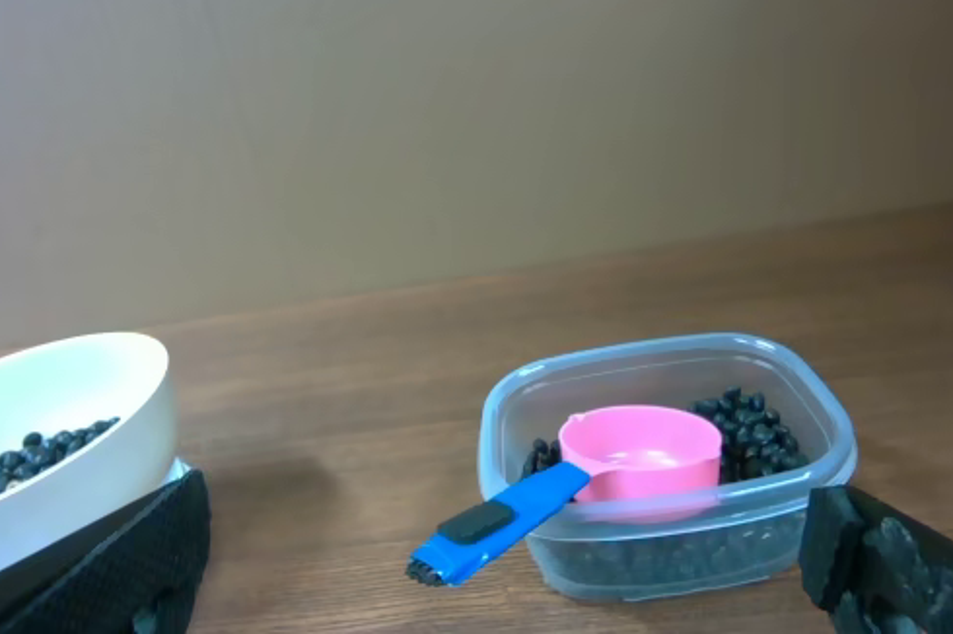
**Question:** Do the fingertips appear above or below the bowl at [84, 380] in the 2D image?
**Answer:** below

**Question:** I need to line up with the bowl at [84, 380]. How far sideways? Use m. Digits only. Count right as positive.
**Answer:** -0.274

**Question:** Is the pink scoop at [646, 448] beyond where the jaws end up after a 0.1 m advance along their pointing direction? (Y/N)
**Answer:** Y

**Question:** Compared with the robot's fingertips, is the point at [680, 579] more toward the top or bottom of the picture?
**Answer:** bottom

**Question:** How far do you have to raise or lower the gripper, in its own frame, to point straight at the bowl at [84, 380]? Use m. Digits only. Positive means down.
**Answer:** 0.148

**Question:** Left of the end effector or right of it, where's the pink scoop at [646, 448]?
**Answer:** right

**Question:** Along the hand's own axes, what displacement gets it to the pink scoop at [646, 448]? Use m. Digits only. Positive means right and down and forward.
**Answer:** (0.064, 0.136, 0.182)

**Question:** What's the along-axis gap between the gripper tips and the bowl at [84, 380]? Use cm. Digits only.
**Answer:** 25.9

